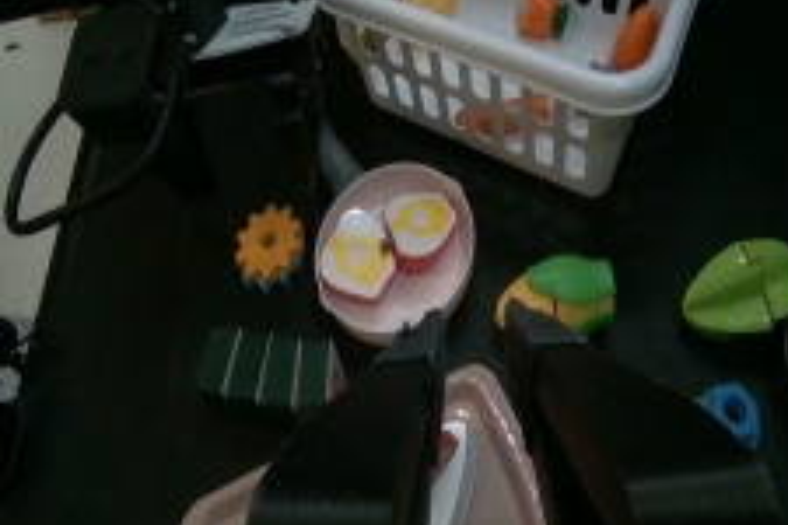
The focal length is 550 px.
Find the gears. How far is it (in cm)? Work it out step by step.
Location: (271, 246)
Edges: (236, 246), (302, 246)
Size in pixels = 302 - 236 = 66 px
Real size ≈ 5.5 cm
Depth = focal length * real size / size in pixels = 550 * 5.5 / 66 = 45.8 cm
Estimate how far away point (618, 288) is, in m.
0.412
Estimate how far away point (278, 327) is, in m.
0.420
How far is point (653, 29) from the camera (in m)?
0.485
